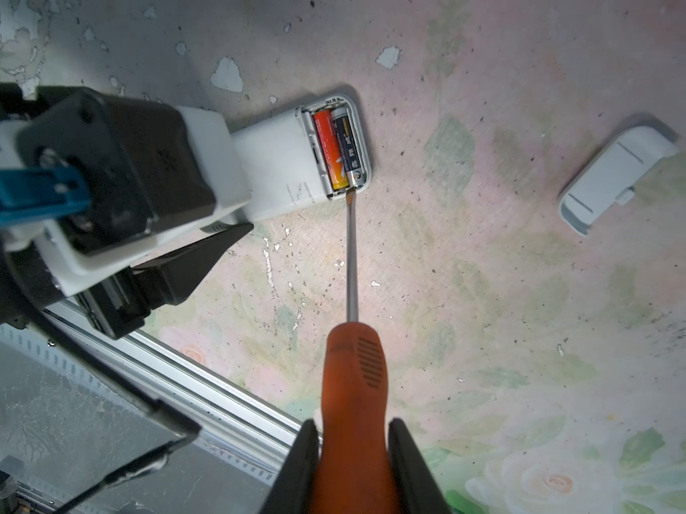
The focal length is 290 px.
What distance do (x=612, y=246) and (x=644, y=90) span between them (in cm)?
8.2

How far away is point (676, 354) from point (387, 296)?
21.0 centimetres

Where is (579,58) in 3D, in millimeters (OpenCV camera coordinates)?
(122, -96, 151)

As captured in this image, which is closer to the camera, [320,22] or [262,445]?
[320,22]

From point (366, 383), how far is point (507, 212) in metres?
0.158

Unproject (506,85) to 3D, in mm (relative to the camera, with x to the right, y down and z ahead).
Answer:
(90, -88, 162)

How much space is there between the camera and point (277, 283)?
9.59 inches

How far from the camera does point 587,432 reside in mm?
243

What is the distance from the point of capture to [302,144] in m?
0.186

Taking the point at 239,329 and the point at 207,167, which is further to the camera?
the point at 239,329

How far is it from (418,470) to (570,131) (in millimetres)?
185

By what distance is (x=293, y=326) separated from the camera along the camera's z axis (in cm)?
25.9

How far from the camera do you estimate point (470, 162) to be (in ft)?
0.589

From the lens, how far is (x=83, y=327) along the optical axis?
31.5 cm

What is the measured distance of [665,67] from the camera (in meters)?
0.146

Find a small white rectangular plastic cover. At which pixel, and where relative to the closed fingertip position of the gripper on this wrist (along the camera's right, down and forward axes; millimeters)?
(617,171), offset (157, -101, 73)

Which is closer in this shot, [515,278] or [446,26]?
[446,26]

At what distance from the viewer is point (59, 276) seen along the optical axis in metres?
0.104

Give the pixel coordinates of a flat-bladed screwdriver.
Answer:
(351, 378)
